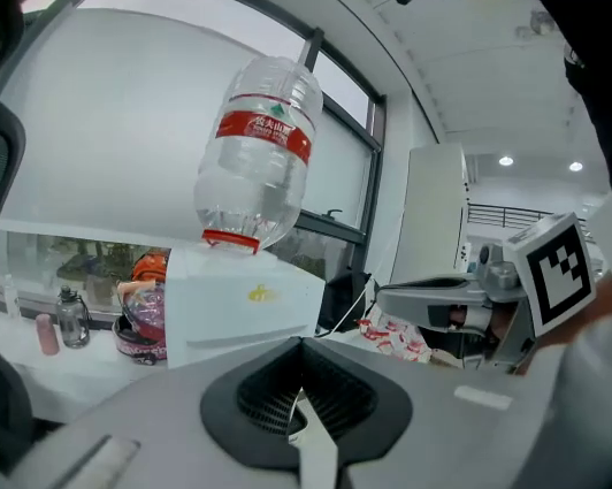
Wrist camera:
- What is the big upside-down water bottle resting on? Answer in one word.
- Dispenser
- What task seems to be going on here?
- It isn't clear, but it may involve getting water from the dispenser.
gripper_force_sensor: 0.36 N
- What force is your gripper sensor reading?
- 0.36 N
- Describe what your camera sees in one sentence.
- A large upside-down water bottle with a red label sits on a white dispenser by a window, with bottles and a helmet on the ledge to the left, and a grey gripper-like device with a black-and-white marker to the right.
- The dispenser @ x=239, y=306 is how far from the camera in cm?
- 23.4 centimeters or so.
